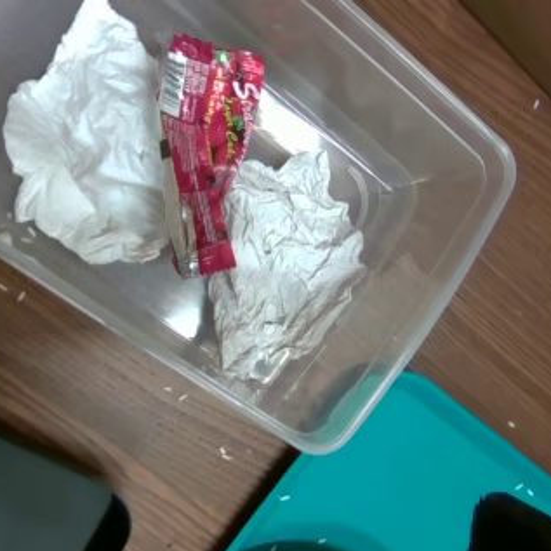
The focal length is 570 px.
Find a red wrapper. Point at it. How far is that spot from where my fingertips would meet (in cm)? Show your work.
Where the fingertips would meet: pixel (198, 515), depth ≈ 9.5 cm
Red wrapper: pixel (211, 87), depth ≈ 32.4 cm
Ahead = object depth - fingertip depth = 32.4 - 9.5 = 22.9 cm
Right of the fingertips ≈ 0.5 cm
Down from the fingertips ≈ -16.5 cm
Distance = sqrt(ahead^2 + right^2 + down^2) = sqrt(22.9^2 + 0.5^2 + (-16.5)^2) = 28.2 cm
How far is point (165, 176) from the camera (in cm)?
30.9
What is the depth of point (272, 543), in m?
0.389
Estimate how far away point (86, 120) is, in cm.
31.8
